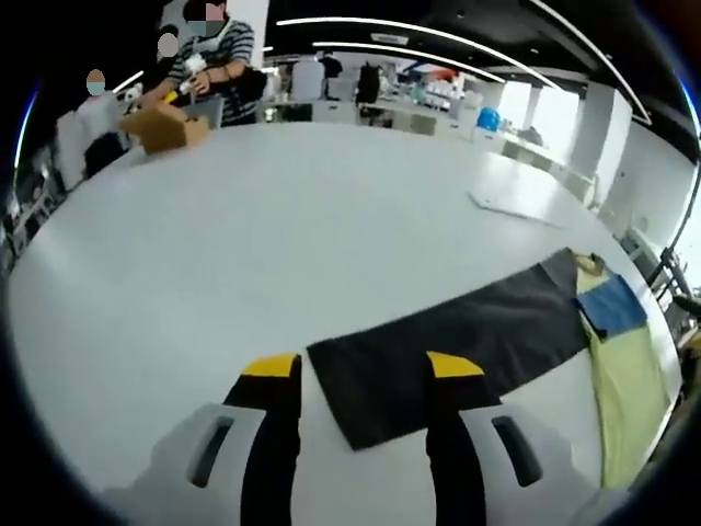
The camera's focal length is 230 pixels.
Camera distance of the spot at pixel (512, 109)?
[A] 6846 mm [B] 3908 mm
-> B
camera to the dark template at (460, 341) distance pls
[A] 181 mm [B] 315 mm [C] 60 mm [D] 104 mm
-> A
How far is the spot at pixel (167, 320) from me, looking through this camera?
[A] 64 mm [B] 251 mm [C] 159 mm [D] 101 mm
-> C
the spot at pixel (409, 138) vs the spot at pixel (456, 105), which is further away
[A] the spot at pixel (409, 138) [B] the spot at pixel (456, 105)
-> B
